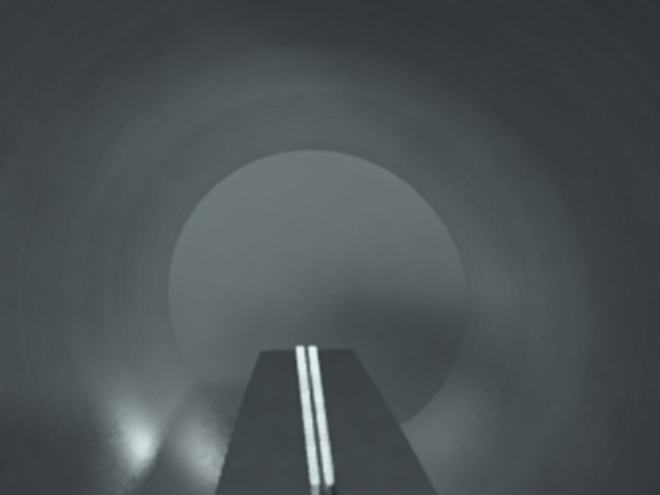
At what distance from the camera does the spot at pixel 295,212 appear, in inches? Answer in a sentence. The estimated depth of the spot at pixel 295,212 from the camera is 7in.
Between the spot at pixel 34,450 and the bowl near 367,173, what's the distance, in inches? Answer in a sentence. Taking depth into account, the spot at pixel 34,450 and the bowl near 367,173 are 4in apart.
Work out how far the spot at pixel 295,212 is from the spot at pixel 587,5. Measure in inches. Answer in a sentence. The segment joining the spot at pixel 295,212 and the spot at pixel 587,5 has a length of 3in.
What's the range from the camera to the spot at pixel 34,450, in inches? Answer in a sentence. The distance from the camera to the spot at pixel 34,450 is 6in.
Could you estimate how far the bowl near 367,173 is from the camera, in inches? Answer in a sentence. Measured from the camera, the bowl near 367,173 is 7in away.
